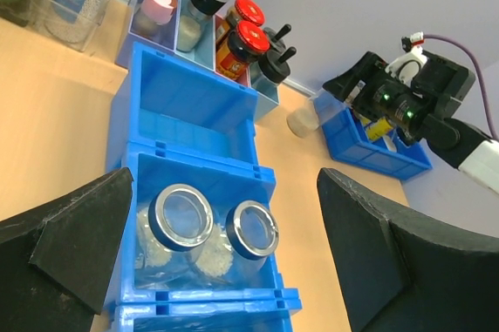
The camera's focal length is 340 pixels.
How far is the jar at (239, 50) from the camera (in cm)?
56.3
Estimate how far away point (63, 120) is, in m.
0.43
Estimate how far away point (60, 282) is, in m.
0.09
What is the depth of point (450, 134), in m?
0.46
